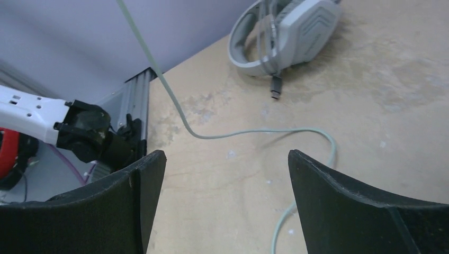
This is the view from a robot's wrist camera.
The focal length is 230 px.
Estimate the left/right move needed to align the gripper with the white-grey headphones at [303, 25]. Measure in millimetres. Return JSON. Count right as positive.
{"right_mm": 113}

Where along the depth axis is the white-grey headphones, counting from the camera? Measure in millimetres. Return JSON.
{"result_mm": 342}

